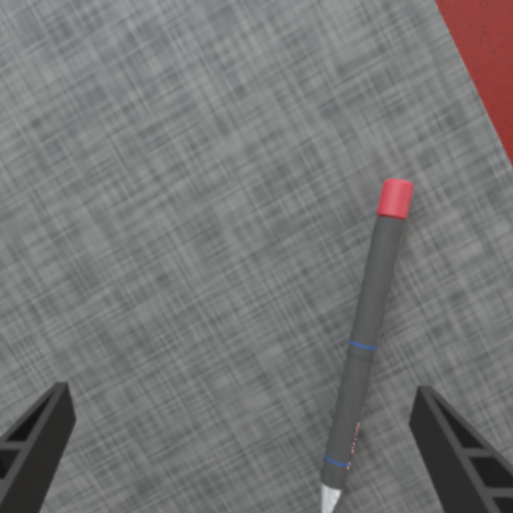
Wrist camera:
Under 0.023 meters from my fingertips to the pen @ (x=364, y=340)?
no
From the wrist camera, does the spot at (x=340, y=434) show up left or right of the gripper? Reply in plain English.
The side of the gripper that the spot at (x=340, y=434) is on is the right.
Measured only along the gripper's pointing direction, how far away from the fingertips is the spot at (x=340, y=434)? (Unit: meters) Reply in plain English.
Along where the gripper points, the separation between its tips and the spot at (x=340, y=434) is 0.019 meters.
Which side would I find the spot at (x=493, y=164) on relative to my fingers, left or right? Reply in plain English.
Measured against the claw, the spot at (x=493, y=164) lies right.
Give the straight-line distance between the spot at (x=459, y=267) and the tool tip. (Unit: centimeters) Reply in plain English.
Measured from the fingertips, the spot at (x=459, y=267) is 9.9 centimeters away.
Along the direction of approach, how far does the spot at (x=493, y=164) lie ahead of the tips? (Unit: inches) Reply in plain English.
Along the gripper's pointing direction, the spot at (x=493, y=164) lies ahead of the fingertips by 2.6 inches.
